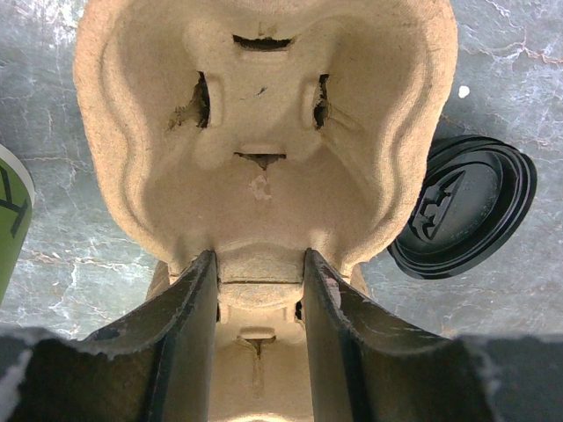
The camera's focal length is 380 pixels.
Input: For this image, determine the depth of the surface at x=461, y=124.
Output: 0.225 meters.
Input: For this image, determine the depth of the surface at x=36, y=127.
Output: 0.172 meters.
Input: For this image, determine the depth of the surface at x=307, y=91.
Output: 0.164 meters.
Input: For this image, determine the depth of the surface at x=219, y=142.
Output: 0.166 meters.
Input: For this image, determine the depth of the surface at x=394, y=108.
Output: 0.114 meters.
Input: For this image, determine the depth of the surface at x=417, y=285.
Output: 0.294 meters.
